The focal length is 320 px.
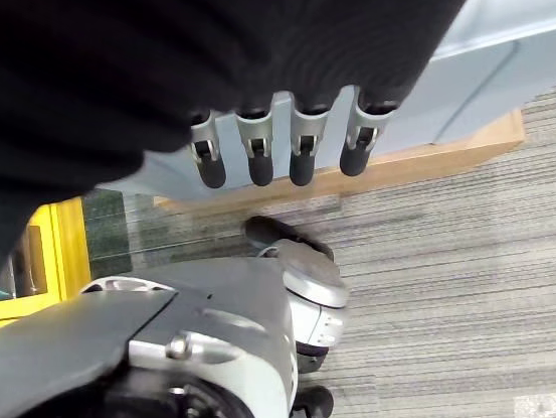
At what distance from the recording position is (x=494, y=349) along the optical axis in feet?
1.853

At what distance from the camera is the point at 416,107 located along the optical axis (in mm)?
261

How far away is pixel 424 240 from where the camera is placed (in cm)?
58.7

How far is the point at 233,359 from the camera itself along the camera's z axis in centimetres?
10.1

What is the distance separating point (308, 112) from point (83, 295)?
0.423 feet

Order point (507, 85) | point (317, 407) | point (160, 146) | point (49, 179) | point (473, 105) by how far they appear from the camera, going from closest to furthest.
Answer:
1. point (49, 179)
2. point (160, 146)
3. point (507, 85)
4. point (473, 105)
5. point (317, 407)

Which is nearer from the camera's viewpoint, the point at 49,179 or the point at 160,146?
the point at 49,179

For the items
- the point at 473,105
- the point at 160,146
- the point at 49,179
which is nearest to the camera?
the point at 49,179

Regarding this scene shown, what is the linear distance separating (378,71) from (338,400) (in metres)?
0.643

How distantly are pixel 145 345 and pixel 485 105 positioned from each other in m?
0.307

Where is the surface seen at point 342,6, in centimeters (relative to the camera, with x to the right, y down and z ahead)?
(1.1, -3.4, 5.7)

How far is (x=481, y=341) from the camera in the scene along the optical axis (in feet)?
1.864

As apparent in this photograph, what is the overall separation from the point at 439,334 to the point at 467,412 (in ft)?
0.466

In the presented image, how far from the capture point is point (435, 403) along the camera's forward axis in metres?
0.569

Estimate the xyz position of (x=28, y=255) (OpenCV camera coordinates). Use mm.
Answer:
(-350, 65, 422)

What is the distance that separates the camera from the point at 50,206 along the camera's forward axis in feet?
1.431

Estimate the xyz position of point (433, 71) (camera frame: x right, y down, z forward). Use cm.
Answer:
(8.8, -7.7, 19.2)

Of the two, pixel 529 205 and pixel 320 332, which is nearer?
pixel 320 332

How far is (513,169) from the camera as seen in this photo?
576 mm

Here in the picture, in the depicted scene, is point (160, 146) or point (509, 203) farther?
point (509, 203)

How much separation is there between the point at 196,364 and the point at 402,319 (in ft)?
1.868

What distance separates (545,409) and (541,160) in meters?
0.424

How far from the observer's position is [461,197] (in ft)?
1.915
